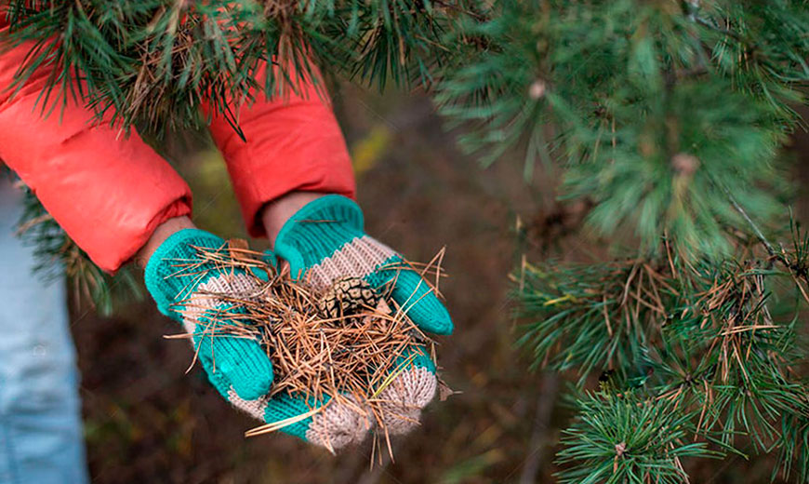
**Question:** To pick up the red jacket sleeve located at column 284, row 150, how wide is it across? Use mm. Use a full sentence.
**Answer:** From the image, the width of the red jacket sleeve located at column 284, row 150 is estimated at 106 mm.

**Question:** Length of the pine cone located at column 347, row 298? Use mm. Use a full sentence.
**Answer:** Lengthwise, the pine cone located at column 347, row 298 comes in at around 46 mm.

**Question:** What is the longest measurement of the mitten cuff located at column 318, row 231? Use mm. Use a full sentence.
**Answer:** The real-world length of the mitten cuff located at column 318, row 231 comes to approximately 80 mm.

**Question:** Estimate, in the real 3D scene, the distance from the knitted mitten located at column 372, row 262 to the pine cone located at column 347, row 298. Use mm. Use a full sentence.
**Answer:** Between the knitted mitten located at column 372, row 262 and the pine cone located at column 347, row 298, the distance is 52 mm.

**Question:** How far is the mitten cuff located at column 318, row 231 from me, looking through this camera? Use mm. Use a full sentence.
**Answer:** The camera depth at the mitten cuff located at column 318, row 231 is 804 mm.

